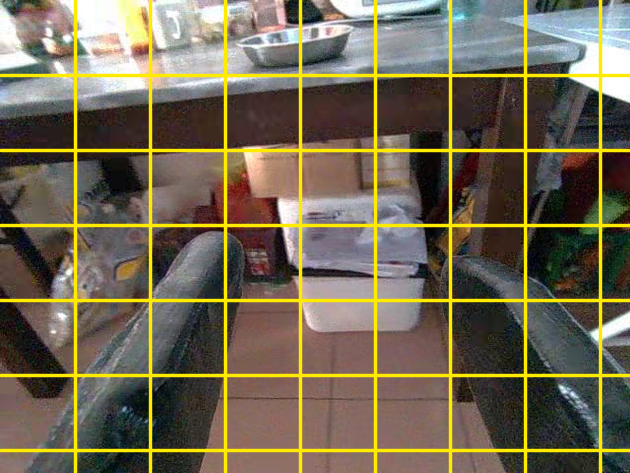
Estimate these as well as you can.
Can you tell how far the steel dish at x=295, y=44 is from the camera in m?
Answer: 0.481
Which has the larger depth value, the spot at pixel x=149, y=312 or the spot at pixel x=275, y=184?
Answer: spot at pixel x=275, y=184
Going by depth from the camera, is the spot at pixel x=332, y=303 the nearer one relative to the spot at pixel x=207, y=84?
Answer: no
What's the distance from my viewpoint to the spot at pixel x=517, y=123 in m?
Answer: 0.511
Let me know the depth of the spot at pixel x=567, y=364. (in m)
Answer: 0.062
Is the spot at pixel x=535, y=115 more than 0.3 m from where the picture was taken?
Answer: yes
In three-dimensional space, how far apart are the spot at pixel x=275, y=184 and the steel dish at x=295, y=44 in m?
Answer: 0.632
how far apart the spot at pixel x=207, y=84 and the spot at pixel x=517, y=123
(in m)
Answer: 0.396
